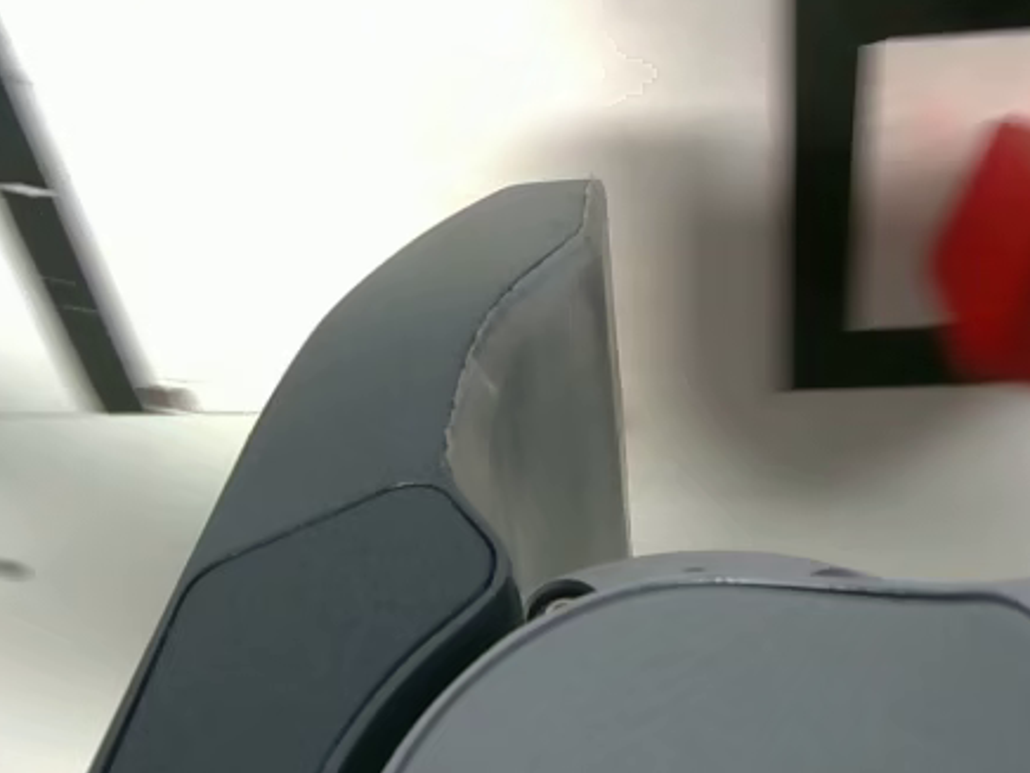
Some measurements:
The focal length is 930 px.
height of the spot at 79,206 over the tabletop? 0.0 inches
